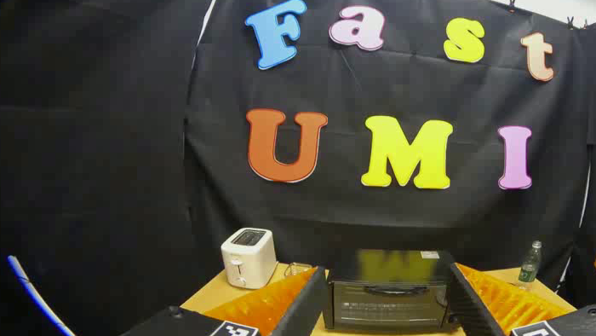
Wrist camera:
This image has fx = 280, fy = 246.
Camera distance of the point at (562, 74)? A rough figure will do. roughly 64 cm
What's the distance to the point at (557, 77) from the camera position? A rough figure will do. roughly 66 cm
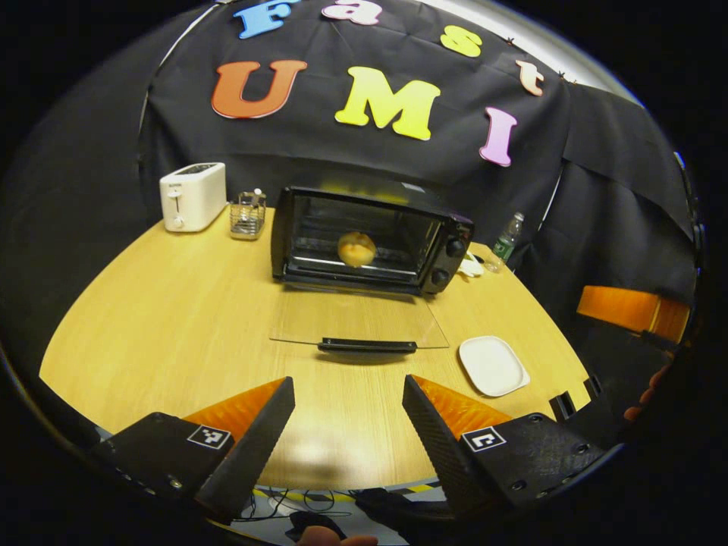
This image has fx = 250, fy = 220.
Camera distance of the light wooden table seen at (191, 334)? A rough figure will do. roughly 26 cm
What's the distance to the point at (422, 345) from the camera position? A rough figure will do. roughly 35 cm
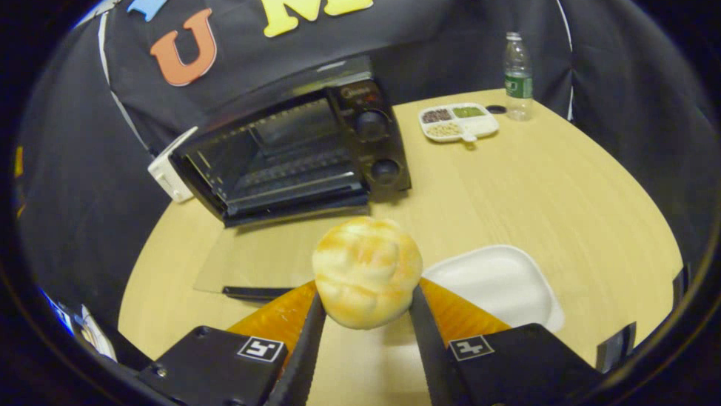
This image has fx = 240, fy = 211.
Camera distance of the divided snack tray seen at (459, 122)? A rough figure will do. roughly 43 cm
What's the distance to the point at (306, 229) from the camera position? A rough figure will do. roughly 36 cm
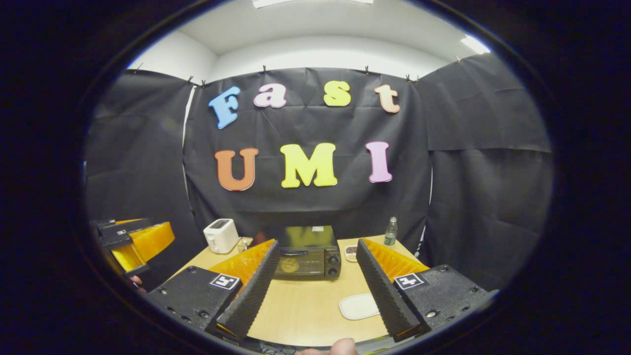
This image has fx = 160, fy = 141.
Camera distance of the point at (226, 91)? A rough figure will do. roughly 85 cm
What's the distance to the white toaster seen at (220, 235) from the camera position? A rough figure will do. roughly 66 cm
